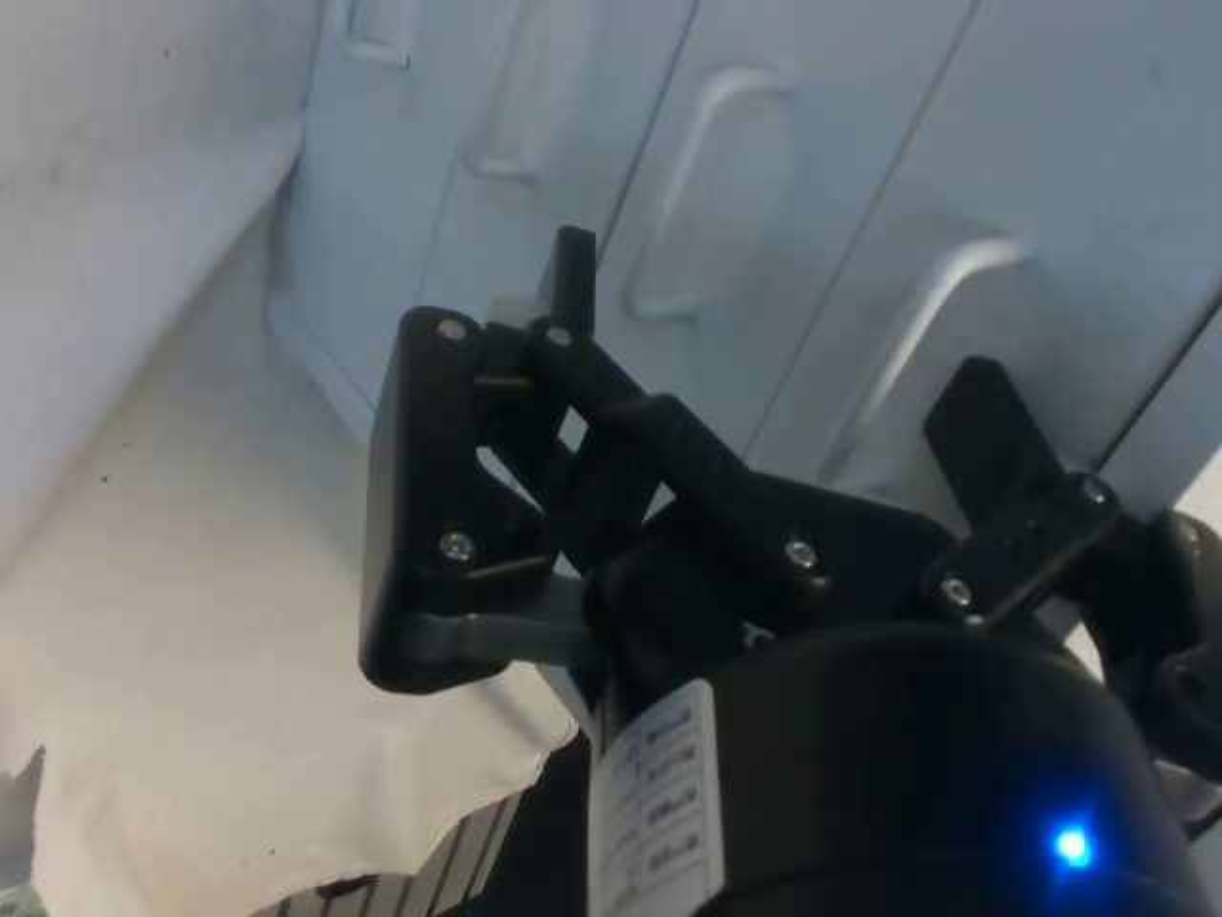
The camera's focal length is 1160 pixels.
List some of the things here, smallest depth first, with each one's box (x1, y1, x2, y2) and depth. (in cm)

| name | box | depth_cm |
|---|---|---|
| white cloth | [0, 0, 323, 564] | 41.6 |
| white cloth | [0, 229, 573, 917] | 60.5 |

